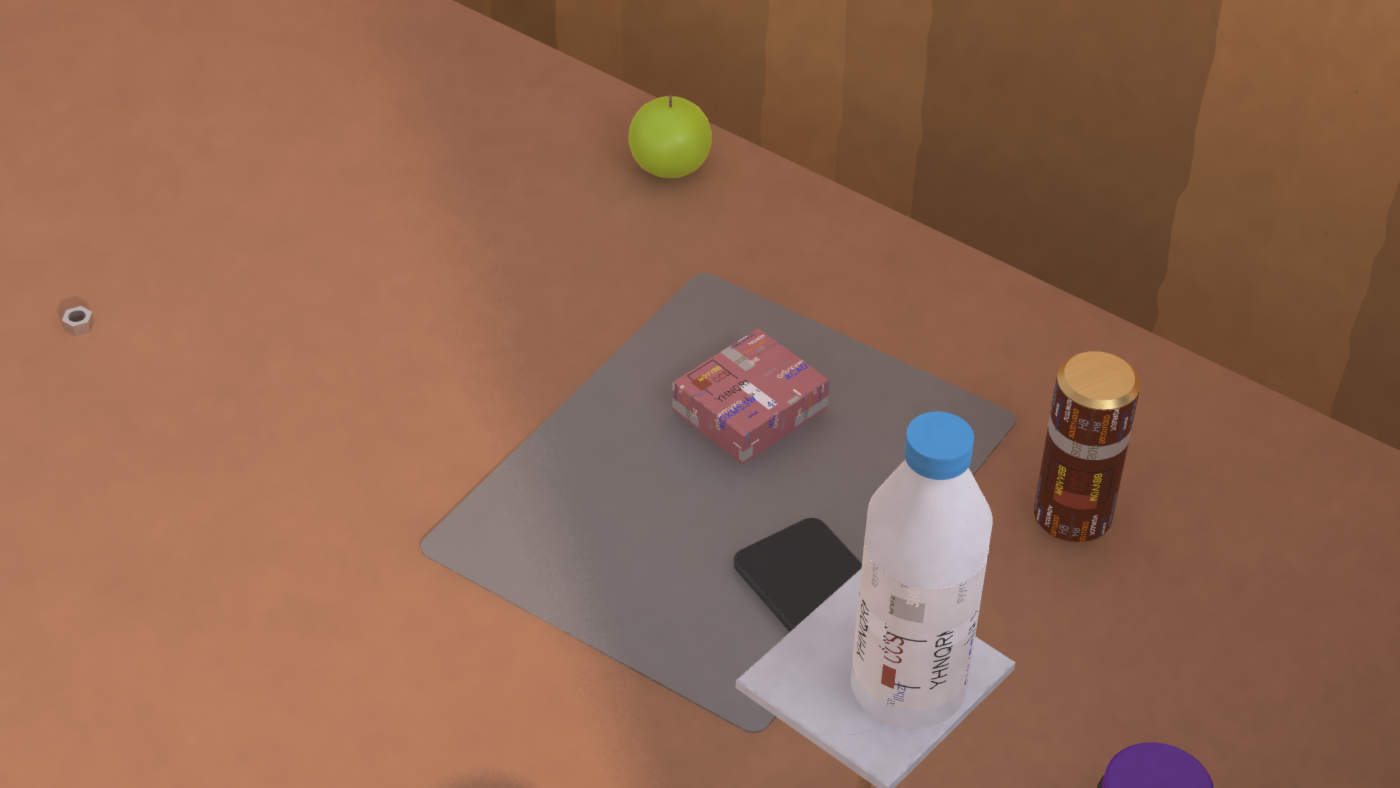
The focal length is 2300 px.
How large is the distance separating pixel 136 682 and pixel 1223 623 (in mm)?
697

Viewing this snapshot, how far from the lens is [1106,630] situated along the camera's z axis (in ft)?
4.894

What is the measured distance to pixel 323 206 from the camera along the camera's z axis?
70.17 inches

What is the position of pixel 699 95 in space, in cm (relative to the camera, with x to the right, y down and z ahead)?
(0.0, -27.4, 211.3)

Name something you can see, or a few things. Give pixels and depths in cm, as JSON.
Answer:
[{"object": "bottle", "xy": [922, 579], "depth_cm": 104.9}, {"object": "can", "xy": [1086, 446], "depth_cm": 147.6}]

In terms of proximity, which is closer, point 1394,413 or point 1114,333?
point 1114,333

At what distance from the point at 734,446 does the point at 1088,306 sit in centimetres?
31.2

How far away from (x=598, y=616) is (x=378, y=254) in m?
0.397

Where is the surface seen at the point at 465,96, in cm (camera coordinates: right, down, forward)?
(-19.2, -24.3, 188.5)

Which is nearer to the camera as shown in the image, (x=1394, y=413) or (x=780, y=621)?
(x=780, y=621)

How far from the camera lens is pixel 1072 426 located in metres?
1.471

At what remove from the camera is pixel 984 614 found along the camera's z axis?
59.04 inches

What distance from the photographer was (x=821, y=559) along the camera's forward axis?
1518 millimetres

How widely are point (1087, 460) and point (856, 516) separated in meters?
0.166

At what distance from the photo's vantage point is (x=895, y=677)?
1101 millimetres

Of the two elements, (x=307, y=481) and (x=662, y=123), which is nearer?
(x=307, y=481)

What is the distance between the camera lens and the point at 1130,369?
147.2 cm

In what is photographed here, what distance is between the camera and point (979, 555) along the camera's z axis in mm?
1052
